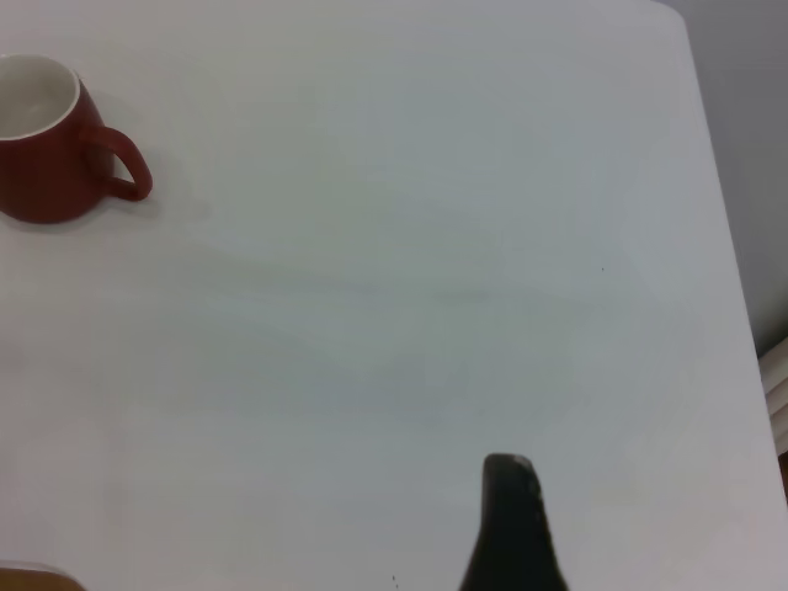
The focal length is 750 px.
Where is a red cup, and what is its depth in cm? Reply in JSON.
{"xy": [57, 140], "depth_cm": 48.0}
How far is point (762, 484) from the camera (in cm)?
49.4
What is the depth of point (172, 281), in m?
0.532
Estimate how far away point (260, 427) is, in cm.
48.5
